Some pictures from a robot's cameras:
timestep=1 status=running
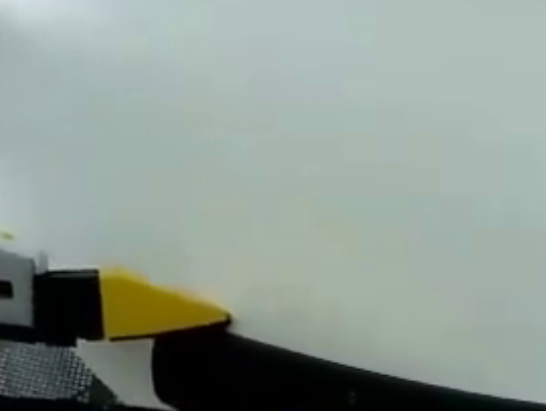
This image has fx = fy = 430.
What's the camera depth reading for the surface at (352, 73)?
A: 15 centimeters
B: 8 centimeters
A: 15 centimeters
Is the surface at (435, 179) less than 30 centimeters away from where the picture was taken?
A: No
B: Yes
B: Yes
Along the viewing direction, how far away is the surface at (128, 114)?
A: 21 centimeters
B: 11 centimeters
A: 21 centimeters
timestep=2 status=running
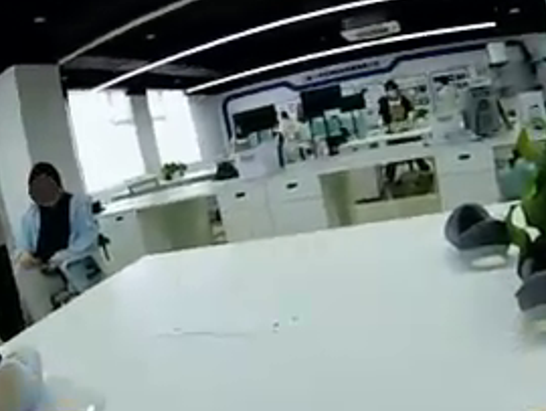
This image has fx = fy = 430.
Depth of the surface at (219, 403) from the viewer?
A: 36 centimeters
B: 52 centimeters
B: 52 centimeters
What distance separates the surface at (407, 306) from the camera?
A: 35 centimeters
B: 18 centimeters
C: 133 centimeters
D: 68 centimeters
D: 68 centimeters
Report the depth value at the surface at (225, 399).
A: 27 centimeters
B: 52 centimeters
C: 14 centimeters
B: 52 centimeters
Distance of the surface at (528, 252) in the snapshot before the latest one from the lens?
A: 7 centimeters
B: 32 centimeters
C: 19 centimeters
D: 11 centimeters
D: 11 centimeters
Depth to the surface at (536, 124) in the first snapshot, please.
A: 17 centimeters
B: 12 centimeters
B: 12 centimeters
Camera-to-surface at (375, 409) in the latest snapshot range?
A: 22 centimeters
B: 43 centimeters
B: 43 centimeters
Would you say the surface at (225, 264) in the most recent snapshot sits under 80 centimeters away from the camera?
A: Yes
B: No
B: No
